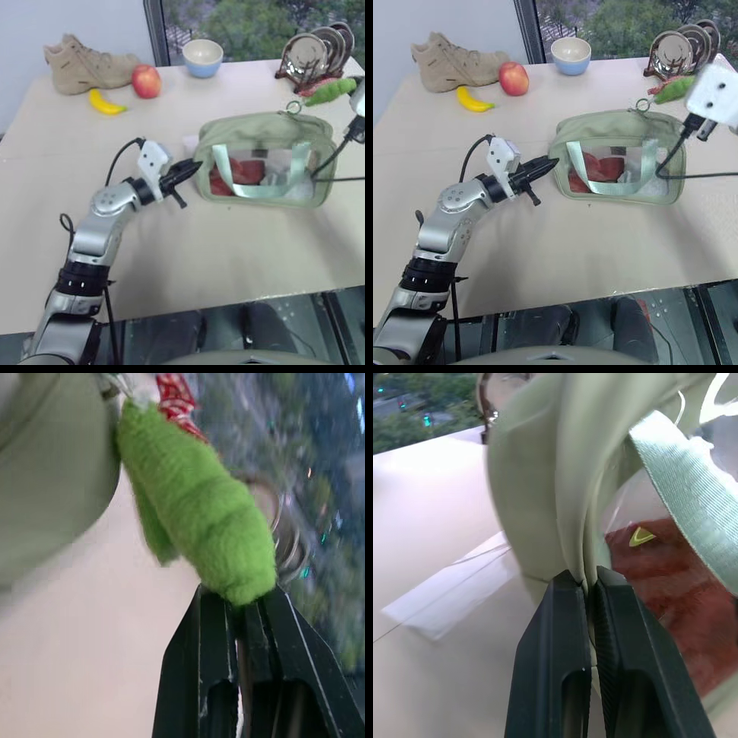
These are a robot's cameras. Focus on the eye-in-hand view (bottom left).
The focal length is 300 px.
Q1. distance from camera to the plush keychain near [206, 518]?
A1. 0.073 meters, roughly.

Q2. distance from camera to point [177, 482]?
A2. 0.082 meters, roughly.

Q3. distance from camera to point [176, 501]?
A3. 0.079 meters, roughly.

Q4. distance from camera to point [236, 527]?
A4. 0.070 meters, roughly.

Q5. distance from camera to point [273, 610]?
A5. 0.066 meters, roughly.

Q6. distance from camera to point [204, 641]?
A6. 0.063 meters, roughly.

